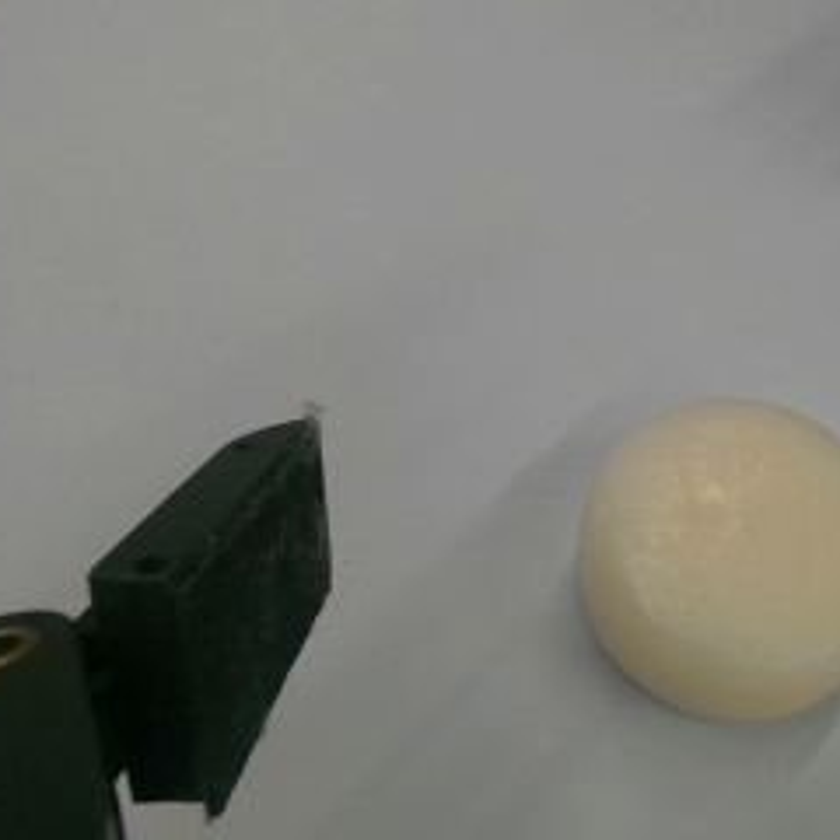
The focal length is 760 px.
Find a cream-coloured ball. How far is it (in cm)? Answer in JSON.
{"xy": [740, 610], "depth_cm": 14.2}
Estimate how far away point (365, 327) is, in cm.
22.0
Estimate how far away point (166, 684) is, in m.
0.066
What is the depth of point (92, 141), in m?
0.262
